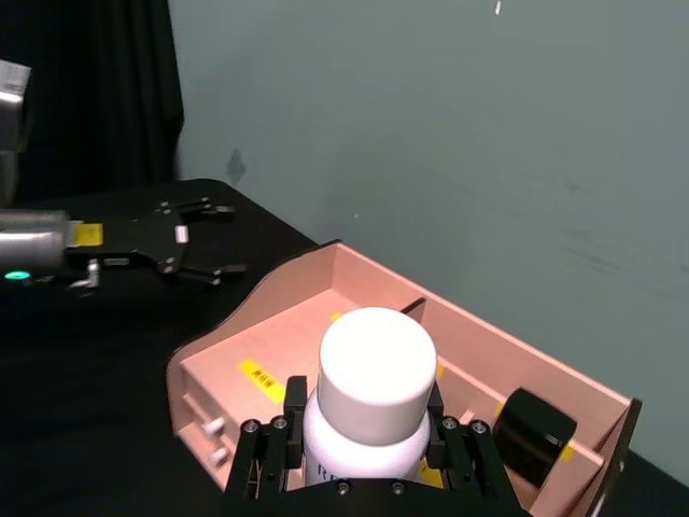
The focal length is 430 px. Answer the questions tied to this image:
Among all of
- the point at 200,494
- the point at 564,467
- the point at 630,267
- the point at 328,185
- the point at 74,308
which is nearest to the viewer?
the point at 564,467

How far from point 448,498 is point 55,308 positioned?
0.529 metres

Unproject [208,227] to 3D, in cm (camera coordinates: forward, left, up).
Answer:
(71.4, 22.5, 5.2)

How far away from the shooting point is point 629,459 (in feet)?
1.318

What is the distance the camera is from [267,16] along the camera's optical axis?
672mm

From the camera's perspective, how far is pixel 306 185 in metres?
0.707

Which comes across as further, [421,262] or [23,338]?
[421,262]

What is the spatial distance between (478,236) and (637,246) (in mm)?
159

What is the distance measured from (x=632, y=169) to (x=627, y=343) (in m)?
0.166

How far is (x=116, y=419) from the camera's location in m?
0.374

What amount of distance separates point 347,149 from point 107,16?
0.615 metres

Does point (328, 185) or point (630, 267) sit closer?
point (630, 267)

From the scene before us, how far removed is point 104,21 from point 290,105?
0.475 metres

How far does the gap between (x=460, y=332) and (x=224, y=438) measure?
20.4 centimetres

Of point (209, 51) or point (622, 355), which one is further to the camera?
point (209, 51)

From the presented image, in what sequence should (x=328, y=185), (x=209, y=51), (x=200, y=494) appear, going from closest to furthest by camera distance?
(x=200, y=494)
(x=328, y=185)
(x=209, y=51)

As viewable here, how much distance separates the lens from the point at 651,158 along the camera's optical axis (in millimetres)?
356

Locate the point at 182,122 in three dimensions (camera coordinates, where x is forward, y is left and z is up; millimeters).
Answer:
(978, 369, 316)

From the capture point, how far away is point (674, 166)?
0.346 m

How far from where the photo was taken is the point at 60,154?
0.953m

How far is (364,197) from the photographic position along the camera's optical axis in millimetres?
615

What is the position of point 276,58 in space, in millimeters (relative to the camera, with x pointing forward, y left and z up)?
(682, 106, 323)

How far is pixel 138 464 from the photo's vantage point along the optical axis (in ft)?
1.114
